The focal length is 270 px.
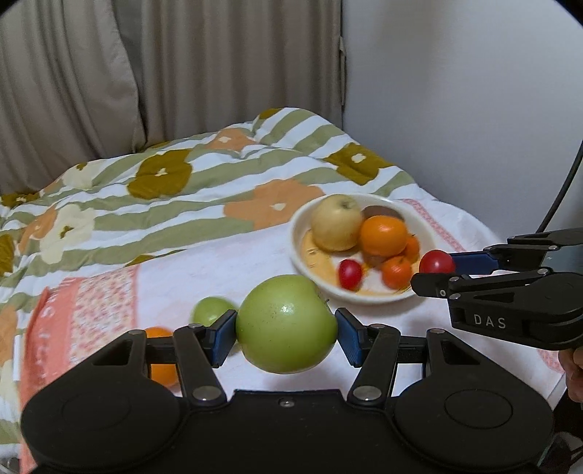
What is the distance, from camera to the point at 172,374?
8.36 inches

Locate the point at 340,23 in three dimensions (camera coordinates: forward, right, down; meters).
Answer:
(0.993, 0.272, -1.171)

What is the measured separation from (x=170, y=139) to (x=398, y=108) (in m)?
1.071

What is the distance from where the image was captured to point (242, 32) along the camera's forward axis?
941 millimetres

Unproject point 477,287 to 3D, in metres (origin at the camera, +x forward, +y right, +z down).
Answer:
(0.128, 0.109, 0.020)

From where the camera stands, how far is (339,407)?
0.189 feet

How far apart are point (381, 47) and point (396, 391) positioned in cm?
125.6

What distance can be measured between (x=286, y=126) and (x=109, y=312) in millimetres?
990

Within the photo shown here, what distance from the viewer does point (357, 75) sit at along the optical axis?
1.111m

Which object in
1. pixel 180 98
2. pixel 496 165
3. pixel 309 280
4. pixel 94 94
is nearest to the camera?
pixel 309 280

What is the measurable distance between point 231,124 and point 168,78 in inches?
16.23

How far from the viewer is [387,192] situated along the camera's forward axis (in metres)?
0.728

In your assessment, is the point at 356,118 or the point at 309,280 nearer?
the point at 309,280

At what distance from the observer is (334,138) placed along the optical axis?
39.11 inches

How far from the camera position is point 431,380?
0.200ft

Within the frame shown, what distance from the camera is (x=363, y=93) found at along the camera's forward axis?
1.134 meters

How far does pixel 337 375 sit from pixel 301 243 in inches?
7.00

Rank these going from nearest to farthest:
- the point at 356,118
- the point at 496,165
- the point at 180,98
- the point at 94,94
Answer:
the point at 496,165 → the point at 94,94 → the point at 180,98 → the point at 356,118

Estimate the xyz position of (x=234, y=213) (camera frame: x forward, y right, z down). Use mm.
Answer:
(708, -139, -105)

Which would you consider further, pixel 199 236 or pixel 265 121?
pixel 265 121

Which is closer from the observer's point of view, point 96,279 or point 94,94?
point 96,279

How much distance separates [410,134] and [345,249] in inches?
35.33

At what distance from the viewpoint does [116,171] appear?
36.08 inches
